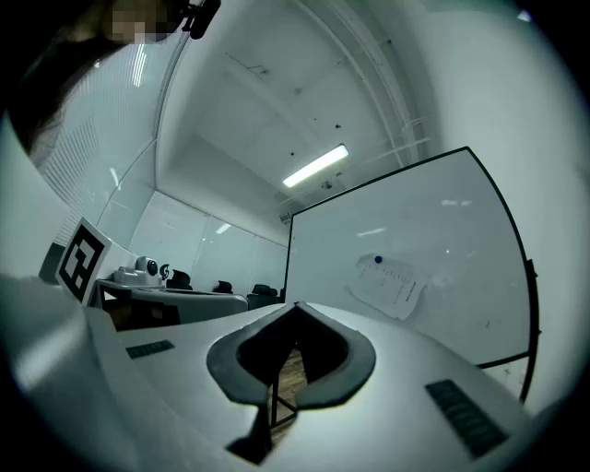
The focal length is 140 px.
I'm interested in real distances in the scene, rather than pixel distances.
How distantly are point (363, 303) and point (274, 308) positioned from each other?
0.578 metres

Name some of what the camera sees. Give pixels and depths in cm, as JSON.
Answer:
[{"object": "sheet", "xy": [390, 286], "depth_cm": 47.9}]

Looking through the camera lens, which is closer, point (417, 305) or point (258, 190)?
point (417, 305)

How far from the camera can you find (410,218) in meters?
0.510

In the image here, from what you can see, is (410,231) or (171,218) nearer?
(410,231)

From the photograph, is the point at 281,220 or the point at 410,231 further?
the point at 281,220

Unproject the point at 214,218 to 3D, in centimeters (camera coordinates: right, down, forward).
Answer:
(-165.8, -32.7, 258.3)

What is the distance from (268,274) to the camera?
322.3cm

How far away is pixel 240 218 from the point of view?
3.009 meters

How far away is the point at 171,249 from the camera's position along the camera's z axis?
6.191 ft

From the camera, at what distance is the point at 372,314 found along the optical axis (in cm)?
47.9

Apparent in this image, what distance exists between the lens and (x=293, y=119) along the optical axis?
1.952 m

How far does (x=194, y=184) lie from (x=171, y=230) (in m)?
1.043

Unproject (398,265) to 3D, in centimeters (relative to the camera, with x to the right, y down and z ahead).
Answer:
(41.8, 13.0, 48.6)

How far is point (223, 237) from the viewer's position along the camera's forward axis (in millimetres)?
2649

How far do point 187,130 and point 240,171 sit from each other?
5.010ft

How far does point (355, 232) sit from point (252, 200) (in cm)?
310.4

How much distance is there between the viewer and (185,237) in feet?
6.925
